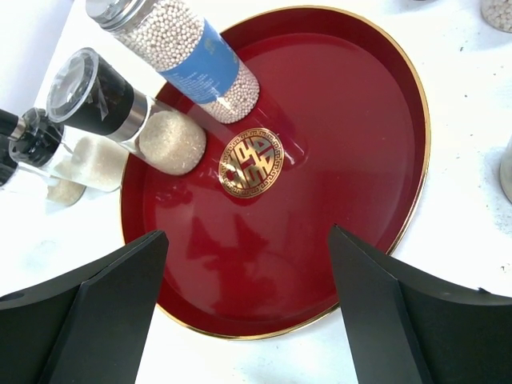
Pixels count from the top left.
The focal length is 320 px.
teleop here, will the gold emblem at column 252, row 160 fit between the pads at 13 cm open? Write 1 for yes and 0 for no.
1

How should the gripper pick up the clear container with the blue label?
Gently around its sides, keeping it upright

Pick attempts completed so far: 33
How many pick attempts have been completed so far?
33 pick attempts

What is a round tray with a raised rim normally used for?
Carrying or serving items

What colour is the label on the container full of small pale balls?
Blue

